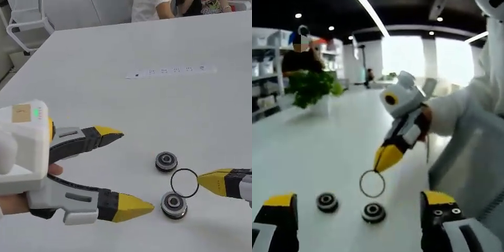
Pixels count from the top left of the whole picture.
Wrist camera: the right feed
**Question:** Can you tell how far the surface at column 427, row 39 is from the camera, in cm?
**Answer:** 425.3cm

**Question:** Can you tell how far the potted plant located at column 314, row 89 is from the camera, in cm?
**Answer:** 70.7cm

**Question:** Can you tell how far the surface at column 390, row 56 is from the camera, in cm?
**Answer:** 479.6cm

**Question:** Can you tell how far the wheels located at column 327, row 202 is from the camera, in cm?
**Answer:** 21.2cm

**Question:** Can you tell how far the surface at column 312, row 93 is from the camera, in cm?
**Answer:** 71.3cm

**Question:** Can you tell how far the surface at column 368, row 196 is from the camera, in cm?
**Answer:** 25.7cm

